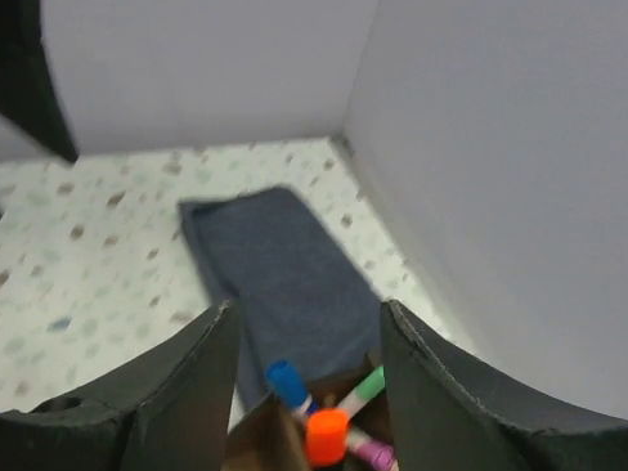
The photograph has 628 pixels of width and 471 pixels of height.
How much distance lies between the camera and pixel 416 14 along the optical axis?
0.63 meters

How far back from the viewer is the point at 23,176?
611mm

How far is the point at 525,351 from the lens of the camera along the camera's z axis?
529mm

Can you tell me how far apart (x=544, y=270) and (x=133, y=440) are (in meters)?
0.50

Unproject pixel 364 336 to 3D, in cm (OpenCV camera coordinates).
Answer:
(5.3, 10.6, 52.6)

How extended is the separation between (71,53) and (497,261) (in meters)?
0.54

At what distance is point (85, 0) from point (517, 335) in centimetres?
59.8

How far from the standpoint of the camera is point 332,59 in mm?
737

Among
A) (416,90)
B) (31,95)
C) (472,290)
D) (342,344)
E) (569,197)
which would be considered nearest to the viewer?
(31,95)

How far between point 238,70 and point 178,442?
2.192 feet

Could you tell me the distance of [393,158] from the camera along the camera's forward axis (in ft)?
2.35

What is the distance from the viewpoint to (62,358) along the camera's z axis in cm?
46.4

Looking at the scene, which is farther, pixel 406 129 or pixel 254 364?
pixel 406 129

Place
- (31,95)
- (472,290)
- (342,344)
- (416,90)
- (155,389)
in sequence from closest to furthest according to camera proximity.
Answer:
(155,389)
(31,95)
(342,344)
(472,290)
(416,90)

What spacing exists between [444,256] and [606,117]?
263 mm

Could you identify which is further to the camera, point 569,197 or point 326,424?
point 569,197

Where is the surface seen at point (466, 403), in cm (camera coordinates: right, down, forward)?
(2.2, 2.4, 7.3)

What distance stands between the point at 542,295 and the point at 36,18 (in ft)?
1.57

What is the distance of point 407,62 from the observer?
0.66 meters

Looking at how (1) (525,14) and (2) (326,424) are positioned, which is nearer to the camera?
(2) (326,424)

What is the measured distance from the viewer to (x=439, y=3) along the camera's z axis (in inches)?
23.08

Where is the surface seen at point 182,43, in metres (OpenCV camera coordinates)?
(-0.165, -0.240, 0.635)

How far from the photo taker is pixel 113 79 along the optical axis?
2.083 feet
